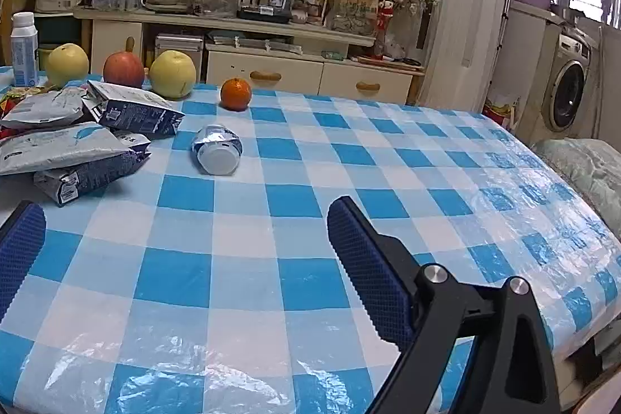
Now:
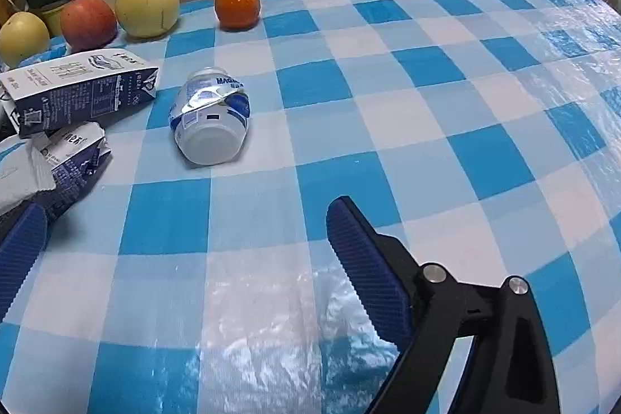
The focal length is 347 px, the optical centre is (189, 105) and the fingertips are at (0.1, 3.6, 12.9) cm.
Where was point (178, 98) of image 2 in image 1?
[199, 134]
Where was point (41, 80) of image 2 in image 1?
[120, 94]
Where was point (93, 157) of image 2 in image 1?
[142, 151]
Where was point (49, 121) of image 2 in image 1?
[118, 121]
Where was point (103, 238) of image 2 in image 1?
[145, 197]
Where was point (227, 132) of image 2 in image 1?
[232, 155]
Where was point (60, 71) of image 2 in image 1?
[128, 93]
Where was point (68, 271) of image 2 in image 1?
[119, 211]
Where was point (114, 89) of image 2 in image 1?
[158, 118]
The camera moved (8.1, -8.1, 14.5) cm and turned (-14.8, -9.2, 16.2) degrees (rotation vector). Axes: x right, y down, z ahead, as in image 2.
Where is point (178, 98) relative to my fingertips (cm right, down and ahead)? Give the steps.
In image 1: (199, 134)
Lens distortion: small
Without the rotation = (199, 134) rotated by (14.8, 9.2, -16.2) degrees = (251, 32)
Shift in x = 251 - 178 = 73 px
Pixels from centre = 251 - 189 = 62 px
Depth = (focal length · move right - pixels from centre · move ahead) / shift = (347 · 8.1 - 62 · 14.5) / 73 = (2810.7 - 899) / 73 = 1911.7 / 73 = 26.2 cm
Right of the camera = (x - centre x) · depth / focal length = (178 - 189) · 26.2 / 347 = -0.8 cm
Down from the camera = (y - centre y) · depth / focal length = (98 - 105) · 26.2 / 347 = -0.5 cm
Offset = (right, down, depth) - fingertips = (-0.8, -0.5, 26.2) - (0.1, 3.6, 12.9) = (-0.9, -4.1, 13.3) cm
If I closed now, would that point be between the fingertips? no
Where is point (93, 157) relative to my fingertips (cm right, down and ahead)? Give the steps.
In image 1: (142, 151)
Lens distortion: small
Without the rotation = (142, 151) rotated by (14.8, 9.2, -16.2) degrees = (200, 65)
Shift in x = 200 - 93 = 107 px
Pixels from centre = 200 - 189 = 11 px
Depth = (focal length · move right - pixels from centre · move ahead) / shift = (347 · 8.1 - 11 · 14.5) / 107 = (2810.7 - 159.5) / 107 = 2651.2 / 107 = 24.8 cm
Right of the camera ≈ -7.1 cm
Down from the camera ≈ 3.8 cm
Offset = (right, down, depth) - fingertips = (-7.1, 3.8, 24.8) - (0.1, 3.6, 12.9) = (-7.2, 0.2, 11.9) cm
If I closed now, would that point be between the fingertips? no
